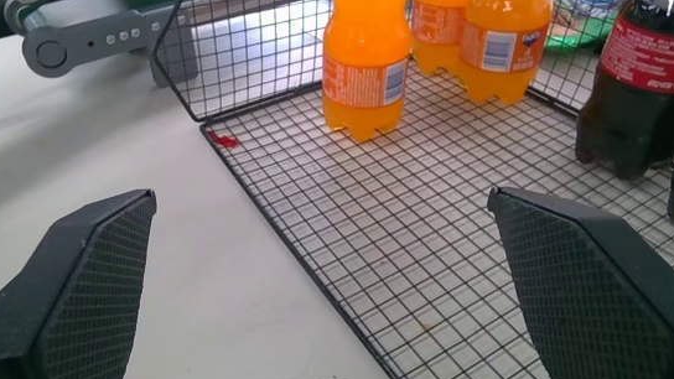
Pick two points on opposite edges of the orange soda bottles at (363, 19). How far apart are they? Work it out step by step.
Physical span ≈ 5.2 cm
Opposite edges: (329, 17), (406, 22)
Apparent span = √((406 - 329)² + (22 - 17)²) = 77 px
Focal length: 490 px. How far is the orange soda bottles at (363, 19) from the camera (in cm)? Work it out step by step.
Distance = focal length · physical span / apparent span = 490 · 5.2 / 77 = 33.1 cm
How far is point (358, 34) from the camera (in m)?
0.324
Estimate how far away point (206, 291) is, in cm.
28.1
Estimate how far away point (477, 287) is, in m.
0.275
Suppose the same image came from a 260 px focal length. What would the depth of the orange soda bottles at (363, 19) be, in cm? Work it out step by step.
Distance = focal length · physical span / apparent span = 260 · 5.2 / 77 = 17.6 cm
